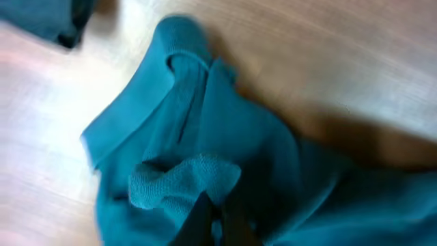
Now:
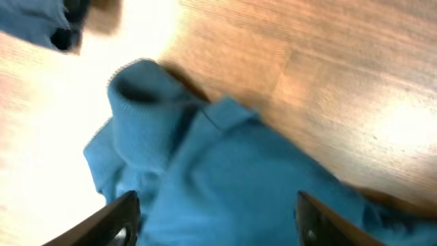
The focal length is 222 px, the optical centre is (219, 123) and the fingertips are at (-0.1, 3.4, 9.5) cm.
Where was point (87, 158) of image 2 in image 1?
[87, 141]
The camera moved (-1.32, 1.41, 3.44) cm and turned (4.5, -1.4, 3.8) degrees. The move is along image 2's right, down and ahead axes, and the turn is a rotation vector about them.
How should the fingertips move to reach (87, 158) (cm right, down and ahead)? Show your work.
In image 1: (87, 141)
Lens distortion: small
Without the rotation = (87, 141) rotated by (-4.5, 1.4, -3.8) degrees = (95, 167)
Parallax in y = 167 − 158 = 9 px, too small to triangulate
Depth ≈ 18.9 cm
Right of the camera = (x − centre x) × depth / focal length = (87 − 219) × 18.9 / 222 = -11.2 cm
Down from the camera = (y − centre y) × depth / focal length = (158 − 123) × 18.9 / 222 = 3.0 cm
From the fingertips = (right, down, depth) − fingertips = (-11.2, 3.0, 18.9) − (-0.1, 3.4, 9.5) = (-11.1, -0.4, 9.4) cm
Between the fingers? no
